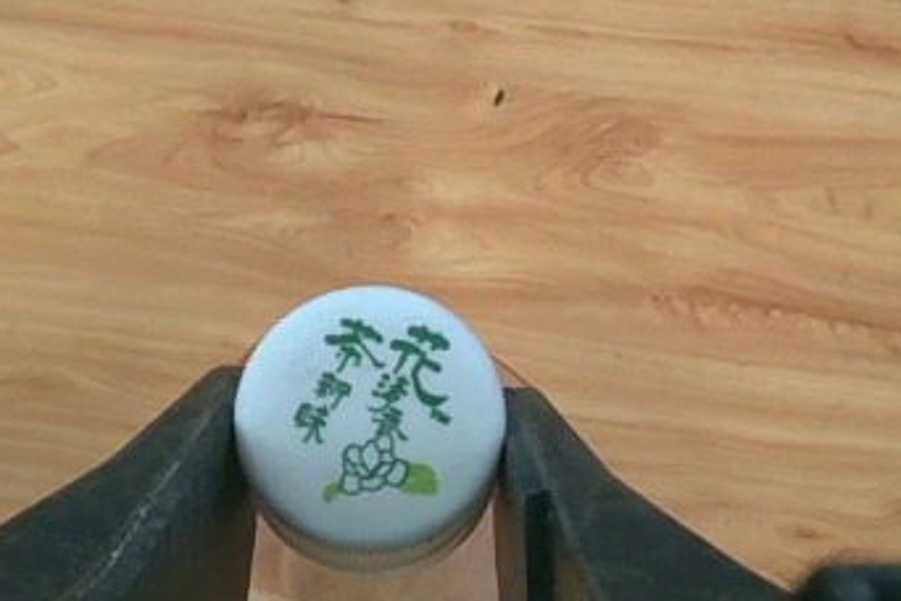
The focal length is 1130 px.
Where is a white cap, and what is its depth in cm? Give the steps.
Location: (364, 415)
Opposite edges: (370, 288), (370, 568)
Size in the image = 568 − 288 = 280 px
Actual size ≈ 3.0 cm
Distance from the camera = focal length × actual size / size in the image = 1130 × 3.0 / 280 = 12.1 cm
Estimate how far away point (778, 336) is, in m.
0.365
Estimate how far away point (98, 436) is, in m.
0.343
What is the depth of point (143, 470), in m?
0.108
